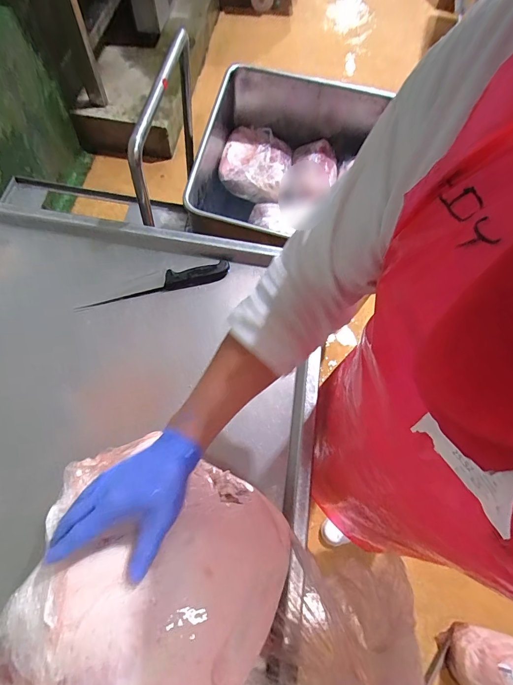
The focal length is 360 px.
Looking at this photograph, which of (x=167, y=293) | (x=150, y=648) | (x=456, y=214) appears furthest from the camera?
(x=167, y=293)

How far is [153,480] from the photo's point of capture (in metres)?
0.391

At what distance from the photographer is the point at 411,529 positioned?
1.166 ft

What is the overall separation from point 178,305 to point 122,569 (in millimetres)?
485

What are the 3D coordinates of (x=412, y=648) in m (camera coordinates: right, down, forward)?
(0.217, 0.426, 0.499)

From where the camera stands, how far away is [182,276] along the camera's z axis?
0.740 m

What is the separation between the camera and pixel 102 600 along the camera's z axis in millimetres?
373

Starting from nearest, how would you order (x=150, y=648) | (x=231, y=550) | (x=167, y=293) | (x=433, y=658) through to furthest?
1. (x=150, y=648)
2. (x=231, y=550)
3. (x=167, y=293)
4. (x=433, y=658)

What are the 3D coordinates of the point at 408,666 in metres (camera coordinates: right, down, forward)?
(0.205, 0.436, 0.484)

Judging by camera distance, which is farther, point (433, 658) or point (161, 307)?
point (433, 658)

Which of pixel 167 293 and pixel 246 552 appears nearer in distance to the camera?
pixel 246 552

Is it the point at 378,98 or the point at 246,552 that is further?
the point at 378,98

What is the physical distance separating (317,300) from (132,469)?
28.1 centimetres

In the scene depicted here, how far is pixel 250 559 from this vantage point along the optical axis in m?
0.443

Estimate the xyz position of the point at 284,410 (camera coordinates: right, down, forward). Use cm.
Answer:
(5.0, 12.3, 64.8)

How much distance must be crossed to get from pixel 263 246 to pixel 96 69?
5.539 feet

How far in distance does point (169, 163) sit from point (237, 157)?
73.5 centimetres

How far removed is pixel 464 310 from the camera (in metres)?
0.193

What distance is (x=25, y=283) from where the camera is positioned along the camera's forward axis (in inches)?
27.77

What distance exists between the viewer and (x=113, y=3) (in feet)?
4.935

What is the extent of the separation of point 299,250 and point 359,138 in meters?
1.146

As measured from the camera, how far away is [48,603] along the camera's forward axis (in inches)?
14.65

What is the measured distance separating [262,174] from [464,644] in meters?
1.662
